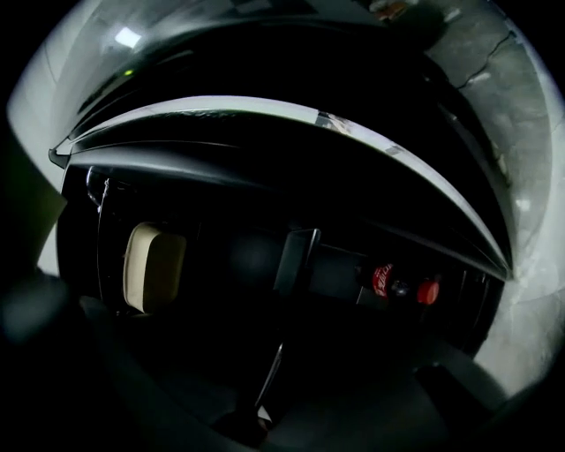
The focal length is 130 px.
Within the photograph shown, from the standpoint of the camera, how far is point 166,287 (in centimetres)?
20.8

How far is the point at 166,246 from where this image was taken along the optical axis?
0.201m

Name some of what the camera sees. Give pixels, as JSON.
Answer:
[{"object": "beige carton", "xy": [152, 266]}, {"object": "red-capped bottle", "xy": [426, 290]}]

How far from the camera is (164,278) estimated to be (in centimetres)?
20.4
